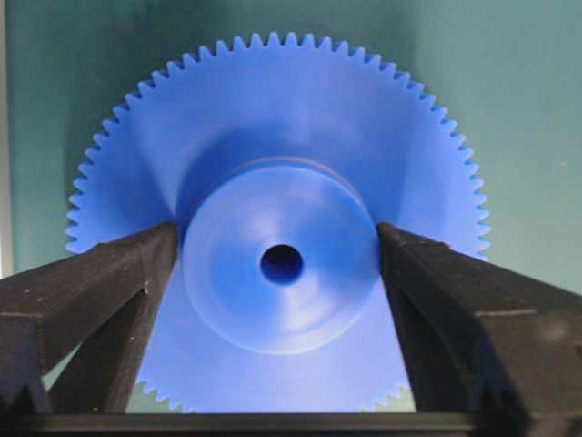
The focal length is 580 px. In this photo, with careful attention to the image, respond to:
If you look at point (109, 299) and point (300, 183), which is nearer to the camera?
point (109, 299)

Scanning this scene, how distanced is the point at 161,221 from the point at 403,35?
0.289 feet

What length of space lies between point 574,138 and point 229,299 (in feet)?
0.391

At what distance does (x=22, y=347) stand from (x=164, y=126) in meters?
0.074

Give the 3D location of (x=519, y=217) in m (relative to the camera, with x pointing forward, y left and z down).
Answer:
(0.187, -0.077, 0.001)

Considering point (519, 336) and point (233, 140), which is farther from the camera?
point (233, 140)

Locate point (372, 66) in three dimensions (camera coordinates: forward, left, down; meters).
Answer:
(0.146, -0.023, -0.038)

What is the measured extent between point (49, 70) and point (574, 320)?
147mm

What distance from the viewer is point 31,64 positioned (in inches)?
6.50

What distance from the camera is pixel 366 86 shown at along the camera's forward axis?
14.7 centimetres

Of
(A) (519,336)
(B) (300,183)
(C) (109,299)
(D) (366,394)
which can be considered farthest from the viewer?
(D) (366,394)

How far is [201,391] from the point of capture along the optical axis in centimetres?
16.8

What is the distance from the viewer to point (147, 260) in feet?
0.451

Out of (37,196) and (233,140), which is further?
(37,196)

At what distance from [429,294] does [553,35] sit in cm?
10.4

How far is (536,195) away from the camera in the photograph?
0.607 feet

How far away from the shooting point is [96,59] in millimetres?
166

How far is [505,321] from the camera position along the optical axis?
0.095 metres

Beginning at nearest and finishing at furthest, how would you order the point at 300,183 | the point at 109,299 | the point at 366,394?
1. the point at 109,299
2. the point at 300,183
3. the point at 366,394

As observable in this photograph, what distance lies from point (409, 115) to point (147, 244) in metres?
0.074

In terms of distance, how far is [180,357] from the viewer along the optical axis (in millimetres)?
165

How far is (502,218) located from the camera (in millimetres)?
186

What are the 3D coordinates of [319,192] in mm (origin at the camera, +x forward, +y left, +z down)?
(144, -10, -6)
